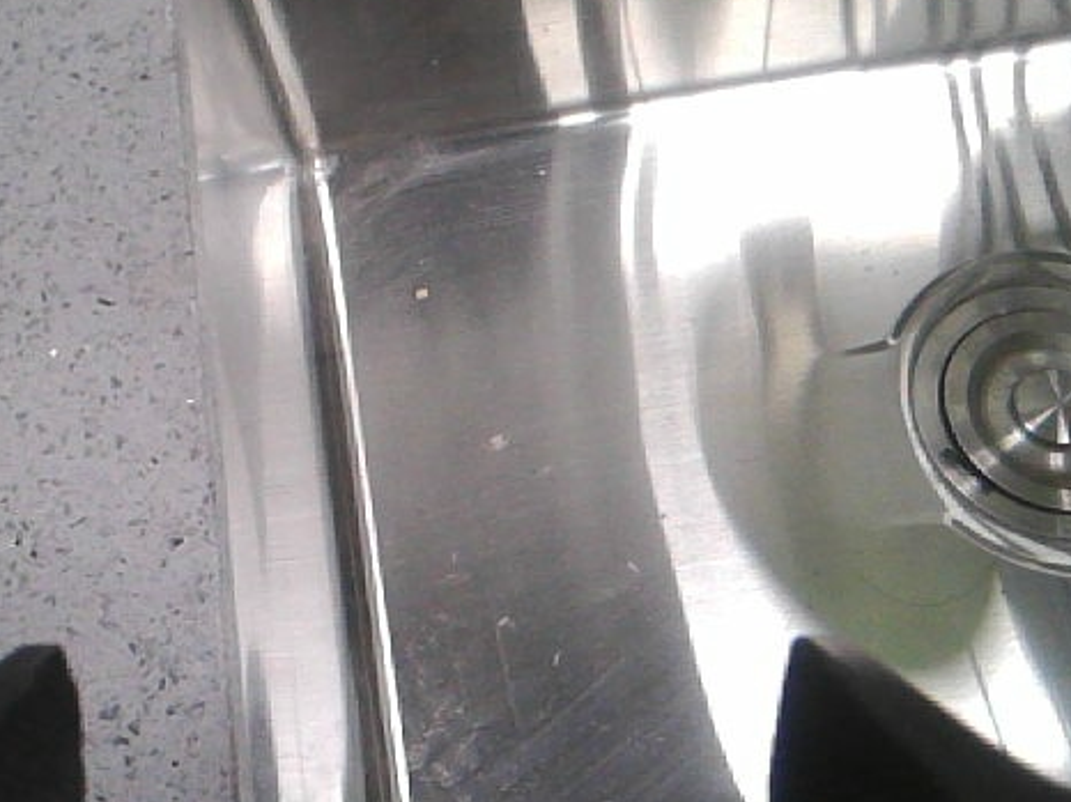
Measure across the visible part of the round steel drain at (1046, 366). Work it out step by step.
Real span ≈ 13.2 cm
Endpoints: (1046, 253), (1046, 568)
Span in the image = 568 − 253 = 315 px
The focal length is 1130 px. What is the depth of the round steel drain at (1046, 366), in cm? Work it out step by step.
Depth = focal length × real span / span in the image = 1130 × 13.2 / 315 = 47.4 cm
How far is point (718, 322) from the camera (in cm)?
45.5
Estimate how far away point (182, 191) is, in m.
0.259
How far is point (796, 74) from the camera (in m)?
0.485
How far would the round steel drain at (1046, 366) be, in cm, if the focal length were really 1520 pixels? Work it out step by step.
Depth = focal length × real span / span in the image = 1520 × 13.2 / 315 = 63.7 cm
